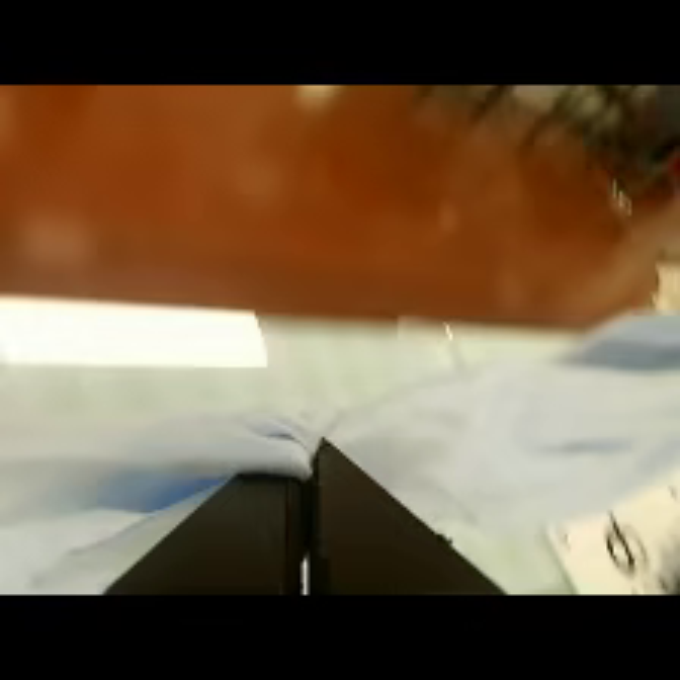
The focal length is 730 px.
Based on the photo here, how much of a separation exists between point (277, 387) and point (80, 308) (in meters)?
0.233

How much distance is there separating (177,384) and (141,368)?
0.135 ft

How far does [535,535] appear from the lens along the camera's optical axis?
0.947m

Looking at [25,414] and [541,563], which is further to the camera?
[541,563]

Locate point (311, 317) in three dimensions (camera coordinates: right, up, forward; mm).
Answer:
(-7, 43, 912)

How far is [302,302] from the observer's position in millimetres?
893

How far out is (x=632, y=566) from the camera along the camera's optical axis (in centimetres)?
103.5

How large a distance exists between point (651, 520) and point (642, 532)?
0.160ft

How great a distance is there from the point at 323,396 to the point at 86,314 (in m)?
0.288

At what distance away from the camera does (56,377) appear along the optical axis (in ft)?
2.167

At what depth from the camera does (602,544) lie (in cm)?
102.3

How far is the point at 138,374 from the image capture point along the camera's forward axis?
0.718 meters

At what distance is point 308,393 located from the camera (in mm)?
849

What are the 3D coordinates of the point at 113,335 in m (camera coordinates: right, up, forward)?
(-0.200, 0.016, 0.719)

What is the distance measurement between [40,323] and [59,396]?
2.86 inches

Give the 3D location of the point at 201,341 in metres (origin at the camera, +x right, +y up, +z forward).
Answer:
(-0.124, 0.011, 0.786)

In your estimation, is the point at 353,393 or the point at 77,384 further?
the point at 353,393

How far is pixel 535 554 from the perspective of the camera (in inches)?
36.47

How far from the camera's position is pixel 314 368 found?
0.875 metres

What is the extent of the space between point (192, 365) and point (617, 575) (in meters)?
0.660
